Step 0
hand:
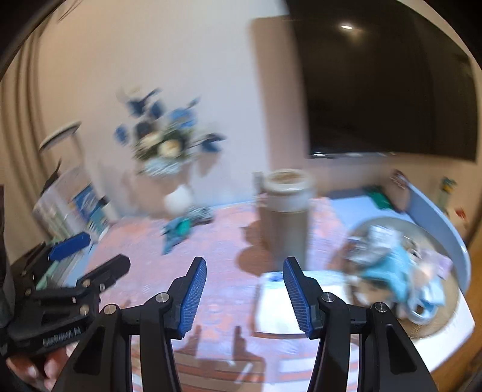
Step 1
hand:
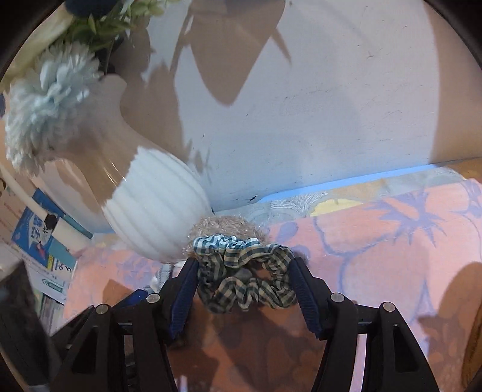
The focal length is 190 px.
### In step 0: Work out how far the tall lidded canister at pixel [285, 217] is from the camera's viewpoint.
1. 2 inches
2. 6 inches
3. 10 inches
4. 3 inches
3. 10 inches

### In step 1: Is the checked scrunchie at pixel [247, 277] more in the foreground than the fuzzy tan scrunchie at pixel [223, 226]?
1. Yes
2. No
1. Yes

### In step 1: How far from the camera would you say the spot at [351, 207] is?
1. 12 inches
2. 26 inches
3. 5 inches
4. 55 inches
3. 5 inches

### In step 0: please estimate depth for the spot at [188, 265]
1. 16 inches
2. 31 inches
1. 16 inches

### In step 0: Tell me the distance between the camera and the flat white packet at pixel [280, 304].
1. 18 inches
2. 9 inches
2. 9 inches

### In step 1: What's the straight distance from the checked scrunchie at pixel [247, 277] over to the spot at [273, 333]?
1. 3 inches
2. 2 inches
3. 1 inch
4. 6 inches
2. 2 inches

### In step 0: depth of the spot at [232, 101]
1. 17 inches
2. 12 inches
1. 17 inches

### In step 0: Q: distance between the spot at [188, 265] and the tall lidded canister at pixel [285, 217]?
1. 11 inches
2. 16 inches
1. 11 inches

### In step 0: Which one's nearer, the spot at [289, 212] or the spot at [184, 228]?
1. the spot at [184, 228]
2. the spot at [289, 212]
2. the spot at [289, 212]

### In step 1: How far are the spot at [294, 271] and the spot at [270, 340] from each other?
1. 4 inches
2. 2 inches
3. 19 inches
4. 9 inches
2. 2 inches

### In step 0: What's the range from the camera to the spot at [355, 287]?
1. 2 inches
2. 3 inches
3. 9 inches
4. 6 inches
3. 9 inches

